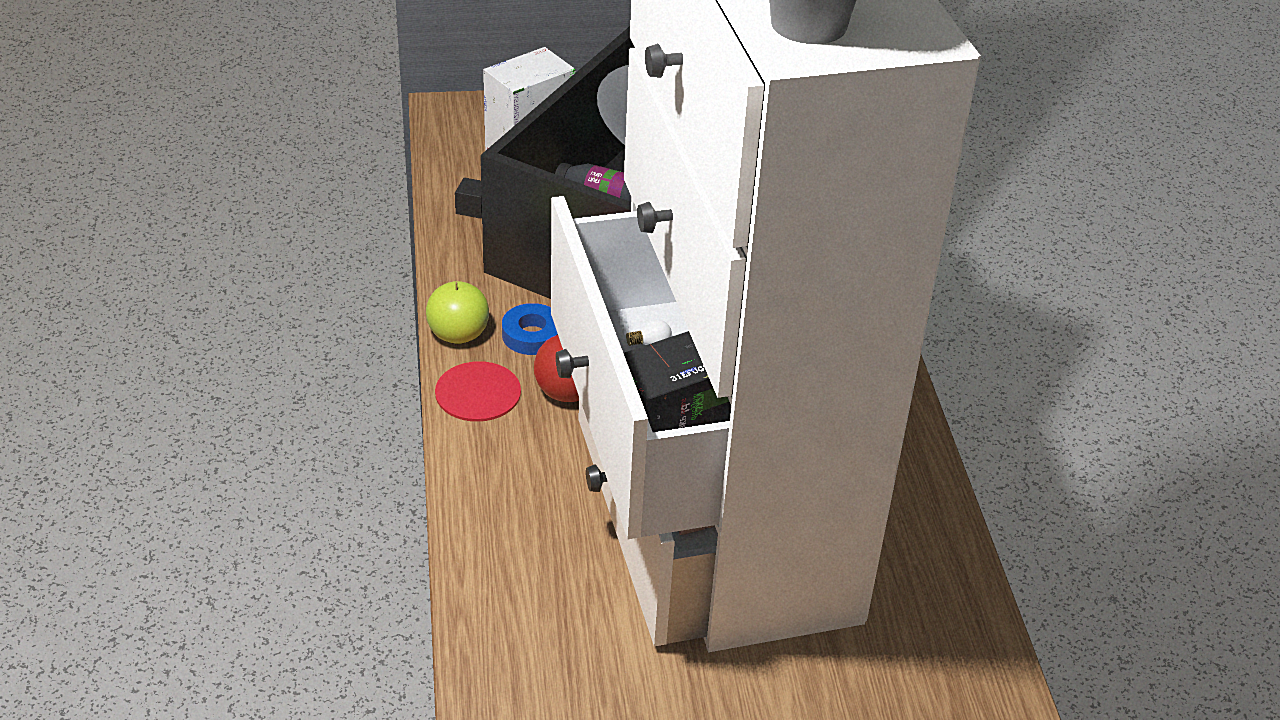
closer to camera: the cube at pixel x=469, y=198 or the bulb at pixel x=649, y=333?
the bulb
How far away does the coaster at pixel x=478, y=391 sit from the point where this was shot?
1.85 m
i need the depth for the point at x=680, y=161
1.40 m
